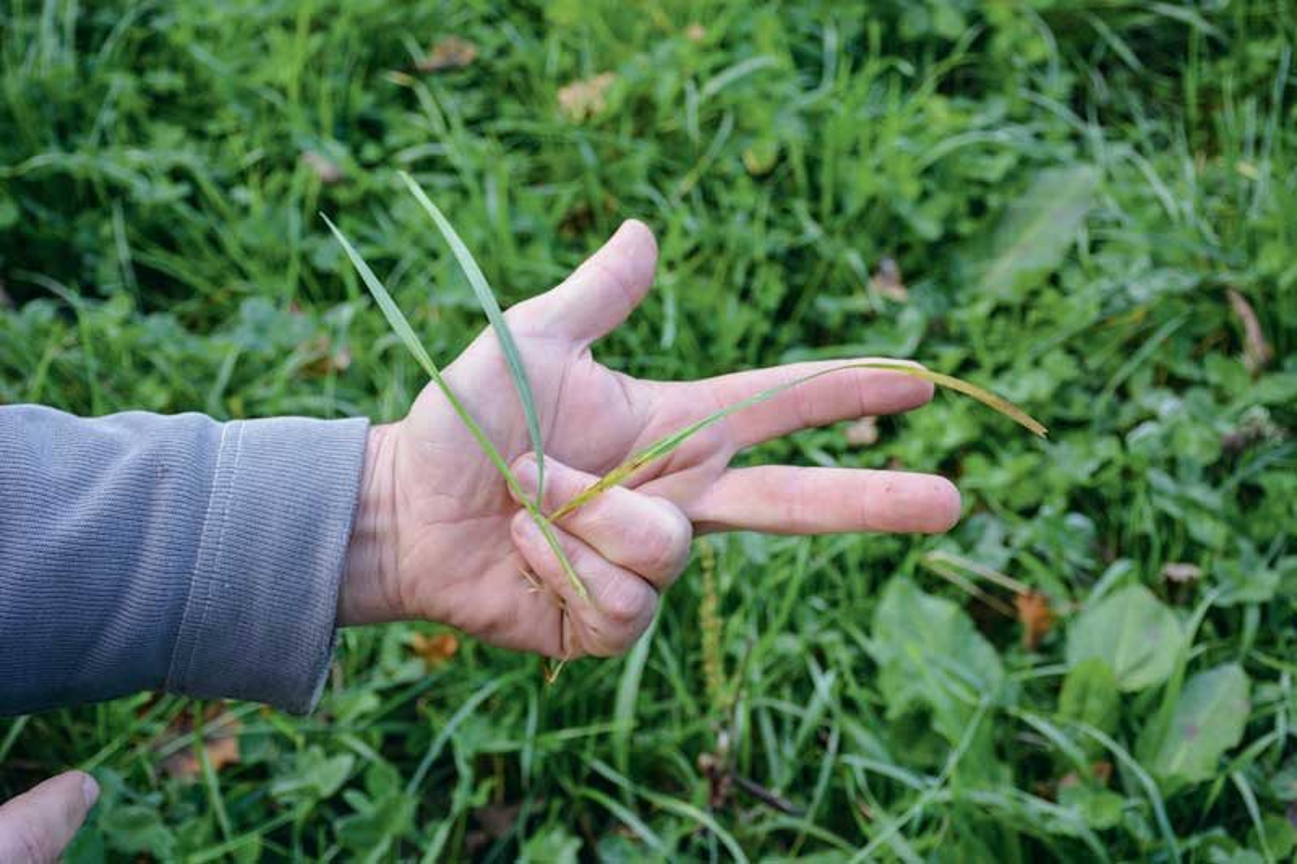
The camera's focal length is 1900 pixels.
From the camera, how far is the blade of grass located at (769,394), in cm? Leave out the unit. 60.4
